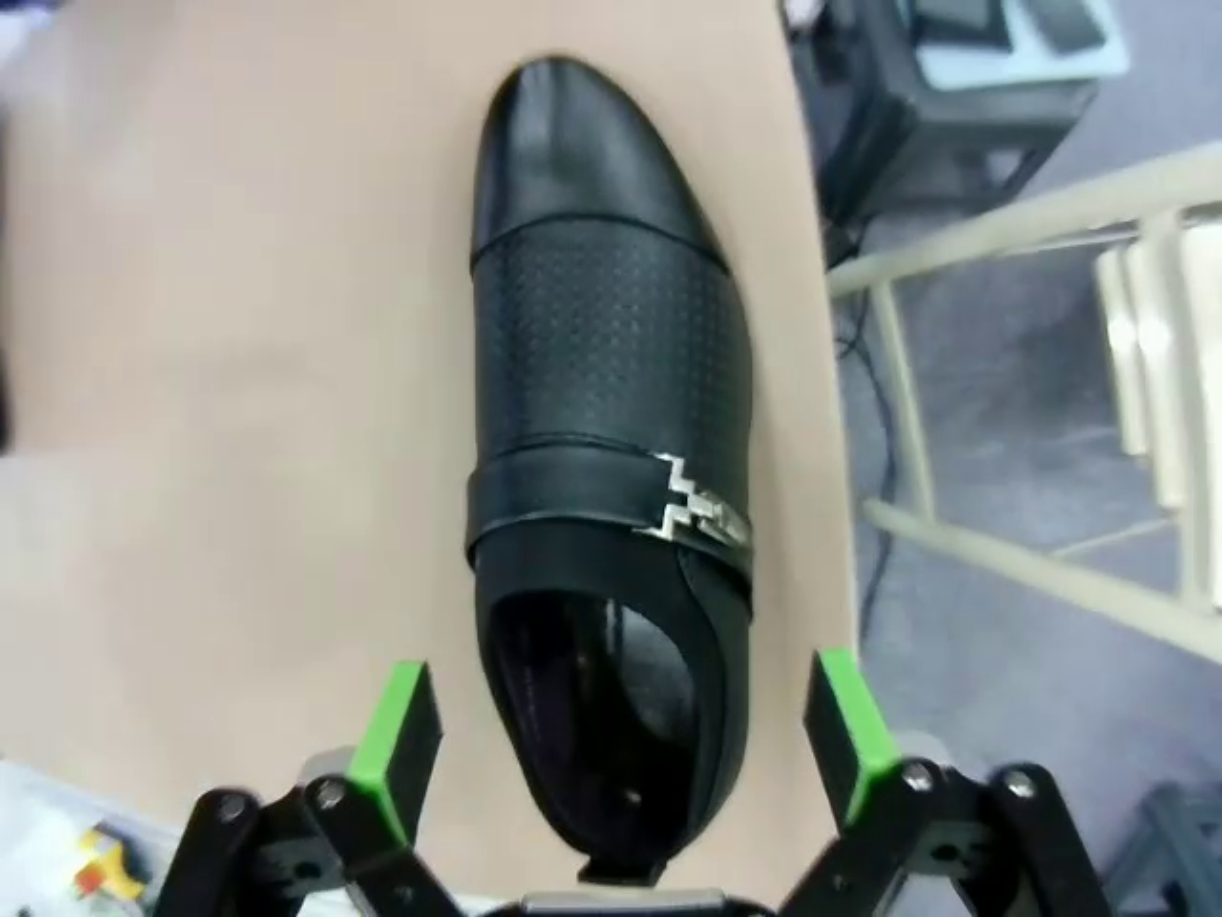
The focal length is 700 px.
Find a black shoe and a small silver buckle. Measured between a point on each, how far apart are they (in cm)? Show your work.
Black shoe: pixel (608, 530), depth ≈ 17.3 cm
Small silver buckle: pixel (701, 511), depth ≈ 18.5 cm
Offset in the image plane ≈ 2.5 cm
Depth offset = 18.5 - 17.3 = 1.2 cm
Total distance = √(offset in the image plane² + depth offset²) = √(2.5² + 1.2²) = 2.8 cm
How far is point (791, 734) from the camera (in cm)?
27.3
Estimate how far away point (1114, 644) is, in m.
1.048
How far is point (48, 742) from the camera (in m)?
0.427
